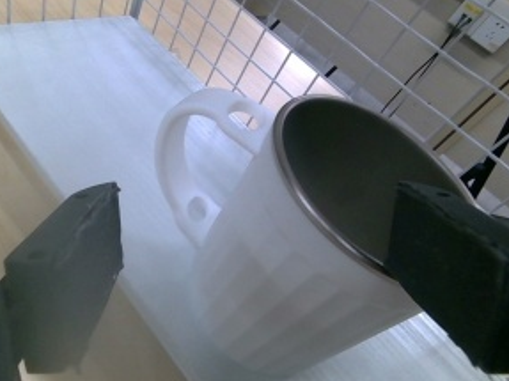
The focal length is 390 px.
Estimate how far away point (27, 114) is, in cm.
22.7
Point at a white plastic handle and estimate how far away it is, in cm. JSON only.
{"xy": [211, 103], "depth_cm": 14.8}
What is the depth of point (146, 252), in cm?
19.6
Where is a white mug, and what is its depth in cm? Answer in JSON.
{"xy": [298, 295], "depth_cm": 12.6}
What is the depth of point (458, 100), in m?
1.572
